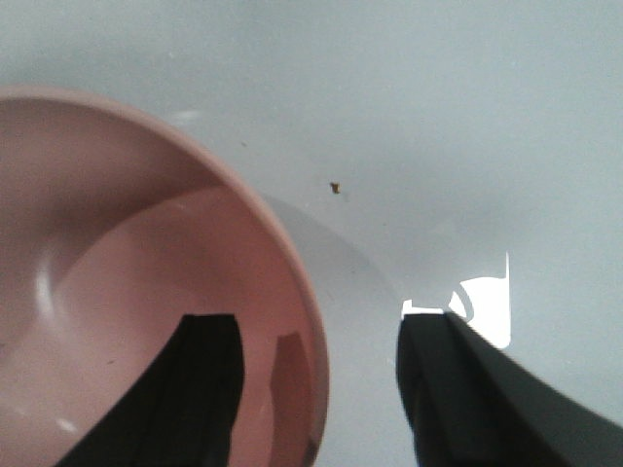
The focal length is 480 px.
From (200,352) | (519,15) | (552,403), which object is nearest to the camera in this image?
(552,403)

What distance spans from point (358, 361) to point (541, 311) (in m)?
0.07

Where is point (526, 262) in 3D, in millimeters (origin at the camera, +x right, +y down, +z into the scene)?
(74, 14, 163)

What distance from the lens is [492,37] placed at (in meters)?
0.15

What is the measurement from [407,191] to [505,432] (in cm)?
9.5

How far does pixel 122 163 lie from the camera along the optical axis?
0.465ft

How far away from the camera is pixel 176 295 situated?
0.17 m

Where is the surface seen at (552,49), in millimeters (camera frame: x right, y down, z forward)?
(76, -54, 151)

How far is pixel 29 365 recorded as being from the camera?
0.15m

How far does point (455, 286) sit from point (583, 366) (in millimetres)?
53

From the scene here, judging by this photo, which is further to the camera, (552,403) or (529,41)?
(529,41)

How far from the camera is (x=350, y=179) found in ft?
0.52

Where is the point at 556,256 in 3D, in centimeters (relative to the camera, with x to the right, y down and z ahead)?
(8.3, 1.1, 16.2)

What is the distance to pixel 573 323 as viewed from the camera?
166 mm

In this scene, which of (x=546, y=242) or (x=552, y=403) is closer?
(x=552, y=403)

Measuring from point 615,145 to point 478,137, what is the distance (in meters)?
0.04

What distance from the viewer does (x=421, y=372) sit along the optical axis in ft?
0.30

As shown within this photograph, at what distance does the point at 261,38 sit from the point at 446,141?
2.70 inches

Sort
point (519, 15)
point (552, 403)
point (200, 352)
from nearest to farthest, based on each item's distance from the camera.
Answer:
point (552, 403) → point (200, 352) → point (519, 15)

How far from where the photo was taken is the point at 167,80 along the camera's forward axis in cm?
16.1

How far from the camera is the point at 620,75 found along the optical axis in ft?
0.49

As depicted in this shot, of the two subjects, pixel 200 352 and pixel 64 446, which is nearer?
pixel 200 352
